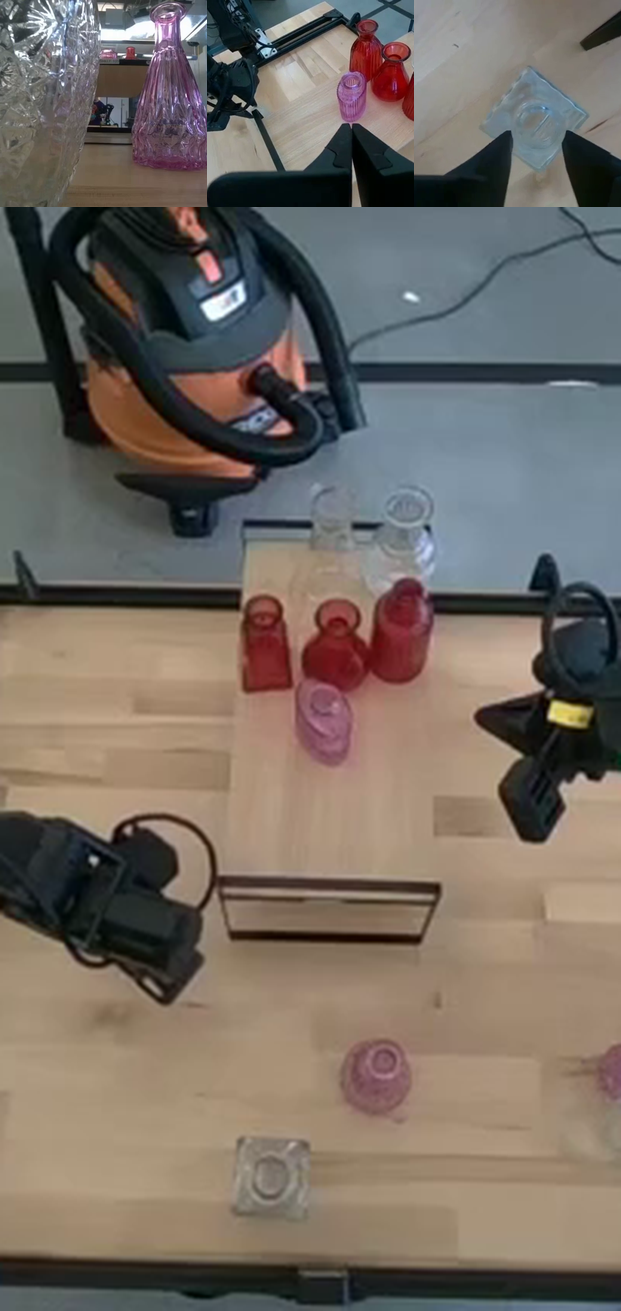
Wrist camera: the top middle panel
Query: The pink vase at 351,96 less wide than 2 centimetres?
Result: Nope.
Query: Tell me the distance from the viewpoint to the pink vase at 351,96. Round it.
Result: 29 centimetres.
